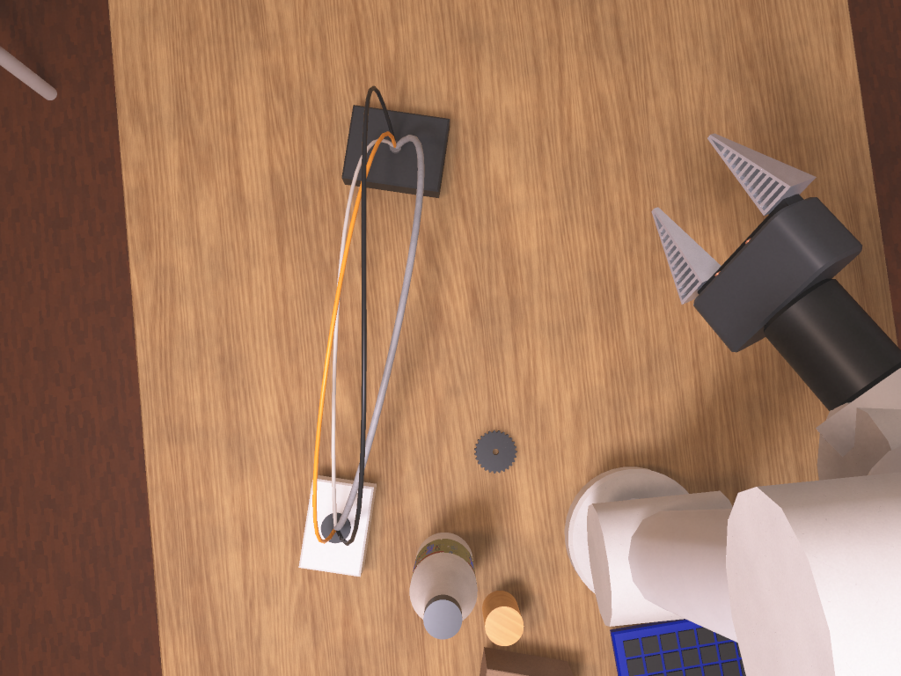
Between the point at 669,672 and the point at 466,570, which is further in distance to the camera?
the point at 669,672

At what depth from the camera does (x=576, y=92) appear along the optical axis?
0.913 m

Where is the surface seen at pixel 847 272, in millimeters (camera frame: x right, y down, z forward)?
(426, -70, 899)

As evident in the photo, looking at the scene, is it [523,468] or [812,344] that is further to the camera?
[523,468]

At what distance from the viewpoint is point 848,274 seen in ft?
2.949

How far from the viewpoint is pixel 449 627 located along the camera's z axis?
646mm

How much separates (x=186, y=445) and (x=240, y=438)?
0.058m

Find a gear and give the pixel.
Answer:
(501,457)

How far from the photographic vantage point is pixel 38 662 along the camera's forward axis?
165.7cm

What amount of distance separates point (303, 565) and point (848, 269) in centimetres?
65.0

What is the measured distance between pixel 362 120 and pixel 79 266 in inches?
42.14

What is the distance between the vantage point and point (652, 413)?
0.888 meters

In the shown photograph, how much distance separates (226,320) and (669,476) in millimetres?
497

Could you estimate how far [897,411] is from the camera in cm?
47.4

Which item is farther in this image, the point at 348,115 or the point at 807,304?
the point at 348,115

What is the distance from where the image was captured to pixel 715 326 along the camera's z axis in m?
0.568

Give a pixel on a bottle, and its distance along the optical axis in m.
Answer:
(443, 584), 0.698 m

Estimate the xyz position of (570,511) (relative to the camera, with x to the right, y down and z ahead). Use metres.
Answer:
(0.124, 0.179, 0.864)

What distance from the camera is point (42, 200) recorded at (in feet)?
5.652
